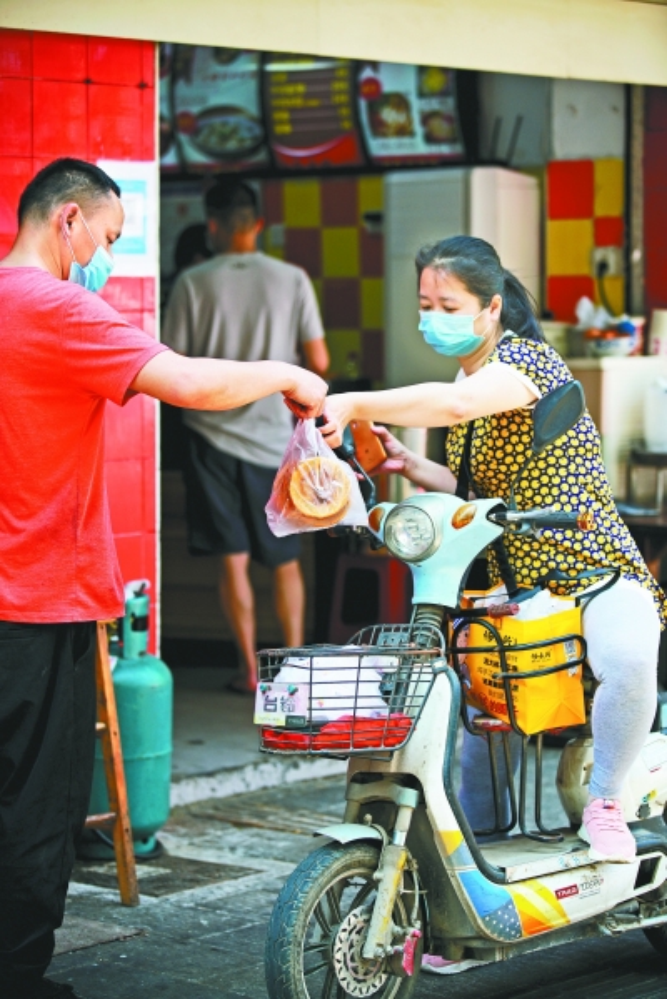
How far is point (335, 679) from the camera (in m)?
7.744
